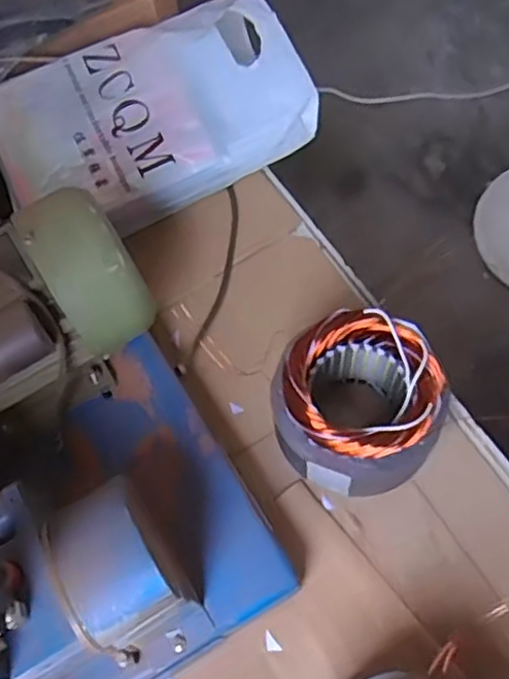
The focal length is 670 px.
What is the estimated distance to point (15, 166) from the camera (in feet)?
2.512

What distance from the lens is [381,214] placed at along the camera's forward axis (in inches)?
63.66

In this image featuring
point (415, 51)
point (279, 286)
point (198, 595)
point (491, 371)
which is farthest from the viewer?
point (415, 51)

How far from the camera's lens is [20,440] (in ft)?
2.095

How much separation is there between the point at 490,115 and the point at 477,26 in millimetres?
276

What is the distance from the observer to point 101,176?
29.69 inches

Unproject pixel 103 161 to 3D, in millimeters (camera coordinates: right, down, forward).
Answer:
(-172, -202, 760)

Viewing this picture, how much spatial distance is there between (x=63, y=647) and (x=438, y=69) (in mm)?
1884

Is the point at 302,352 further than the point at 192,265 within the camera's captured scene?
No

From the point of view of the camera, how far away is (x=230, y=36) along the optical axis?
2.541 ft

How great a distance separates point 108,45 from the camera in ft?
2.679

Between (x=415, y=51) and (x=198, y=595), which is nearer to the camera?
(x=198, y=595)

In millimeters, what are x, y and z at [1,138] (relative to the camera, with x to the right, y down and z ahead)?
(-300, -238, 784)

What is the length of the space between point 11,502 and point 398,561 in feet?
1.155

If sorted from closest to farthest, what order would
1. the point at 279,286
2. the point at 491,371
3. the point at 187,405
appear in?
the point at 187,405, the point at 279,286, the point at 491,371

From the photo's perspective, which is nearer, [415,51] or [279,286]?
[279,286]

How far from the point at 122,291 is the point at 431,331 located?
1.054 metres

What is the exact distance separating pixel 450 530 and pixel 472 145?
4.441 ft

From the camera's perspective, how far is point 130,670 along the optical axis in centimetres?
55.2

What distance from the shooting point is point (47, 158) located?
2.510 feet

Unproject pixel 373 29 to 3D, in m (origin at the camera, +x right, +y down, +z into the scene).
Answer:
(0.331, -0.872, 1.957)

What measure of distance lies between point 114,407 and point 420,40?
1685 millimetres

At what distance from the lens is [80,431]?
2.131 ft
